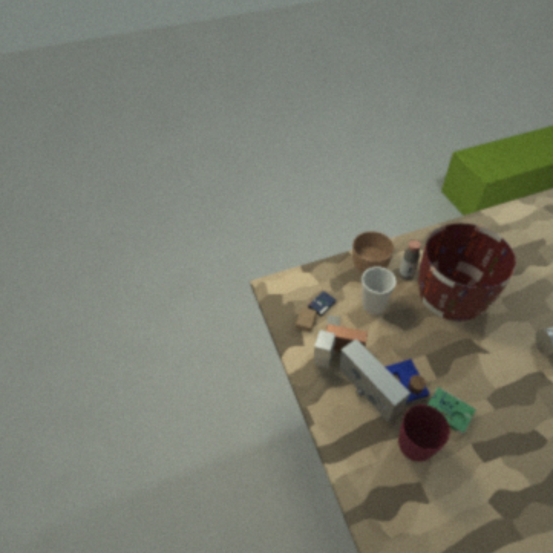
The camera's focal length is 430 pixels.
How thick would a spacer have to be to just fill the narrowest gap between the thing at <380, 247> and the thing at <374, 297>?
0.067 m.
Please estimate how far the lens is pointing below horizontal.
51°.
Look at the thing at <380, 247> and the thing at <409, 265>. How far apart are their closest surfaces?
0.030 m.
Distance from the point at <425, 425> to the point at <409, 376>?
0.120 m.
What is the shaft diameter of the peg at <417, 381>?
0.035 m.
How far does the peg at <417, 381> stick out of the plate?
0.029 m.
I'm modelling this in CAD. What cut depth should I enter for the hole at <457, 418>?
0.007 m.
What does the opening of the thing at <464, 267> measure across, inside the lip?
0.212 m.
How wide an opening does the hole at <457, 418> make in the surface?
0.033 m.
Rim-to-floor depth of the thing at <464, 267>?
0.163 m.
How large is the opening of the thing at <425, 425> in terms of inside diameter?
0.089 m.
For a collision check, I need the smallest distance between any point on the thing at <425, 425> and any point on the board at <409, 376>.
0.049 m.
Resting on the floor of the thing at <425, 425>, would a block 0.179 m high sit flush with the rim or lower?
No.
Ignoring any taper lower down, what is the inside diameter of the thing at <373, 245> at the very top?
0.113 m.
